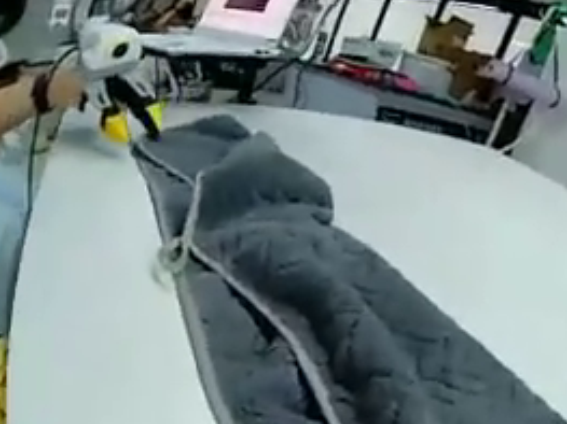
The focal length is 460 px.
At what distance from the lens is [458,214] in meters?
0.576

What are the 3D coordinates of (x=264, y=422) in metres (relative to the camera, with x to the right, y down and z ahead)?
(-0.012, 0.092, 0.189)

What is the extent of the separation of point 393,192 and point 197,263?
350 mm

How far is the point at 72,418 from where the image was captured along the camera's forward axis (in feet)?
0.619

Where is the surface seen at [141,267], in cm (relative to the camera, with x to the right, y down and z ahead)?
(-10.5, 3.4, 32.3)

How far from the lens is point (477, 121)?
8.755 feet

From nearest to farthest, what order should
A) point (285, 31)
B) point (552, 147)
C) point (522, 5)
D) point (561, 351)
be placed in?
point (561, 351) → point (285, 31) → point (552, 147) → point (522, 5)

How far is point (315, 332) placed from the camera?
0.232 m

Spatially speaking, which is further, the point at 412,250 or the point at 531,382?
the point at 412,250

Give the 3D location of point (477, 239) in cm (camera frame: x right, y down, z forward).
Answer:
(22.6, 2.8, 50.1)

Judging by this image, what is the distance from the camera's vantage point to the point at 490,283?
0.395m

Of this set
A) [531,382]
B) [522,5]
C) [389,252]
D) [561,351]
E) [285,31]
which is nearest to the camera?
[531,382]

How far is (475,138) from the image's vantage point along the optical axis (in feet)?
9.061

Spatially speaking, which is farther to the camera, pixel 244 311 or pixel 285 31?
pixel 285 31

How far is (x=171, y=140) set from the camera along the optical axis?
1.859ft

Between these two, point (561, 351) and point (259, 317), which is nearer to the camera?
point (259, 317)

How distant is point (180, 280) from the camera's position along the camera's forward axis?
1.004 feet

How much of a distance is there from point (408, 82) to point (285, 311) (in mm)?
2742

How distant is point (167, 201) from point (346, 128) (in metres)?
0.639

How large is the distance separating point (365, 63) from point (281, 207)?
2939mm

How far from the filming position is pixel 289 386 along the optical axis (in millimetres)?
211

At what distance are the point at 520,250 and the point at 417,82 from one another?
2.646m

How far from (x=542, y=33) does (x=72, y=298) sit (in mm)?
2815
